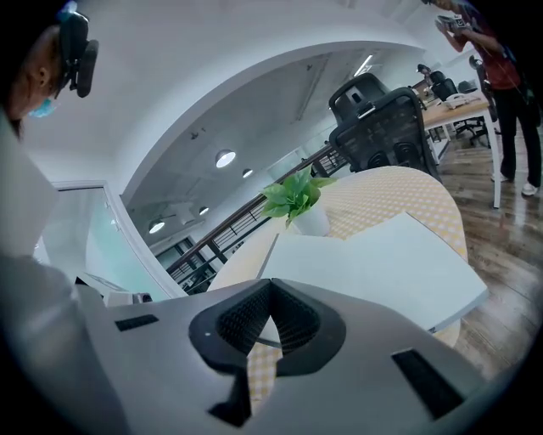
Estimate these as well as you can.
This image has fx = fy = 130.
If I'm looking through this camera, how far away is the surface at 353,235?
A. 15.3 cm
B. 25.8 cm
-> B
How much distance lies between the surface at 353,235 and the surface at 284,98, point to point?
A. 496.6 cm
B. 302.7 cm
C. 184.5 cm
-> A
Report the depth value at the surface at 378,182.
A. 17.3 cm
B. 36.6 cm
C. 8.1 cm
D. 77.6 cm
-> B
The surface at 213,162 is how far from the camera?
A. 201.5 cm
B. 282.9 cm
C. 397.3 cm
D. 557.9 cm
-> C
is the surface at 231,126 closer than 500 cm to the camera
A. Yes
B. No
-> A
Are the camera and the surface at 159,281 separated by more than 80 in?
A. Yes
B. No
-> B
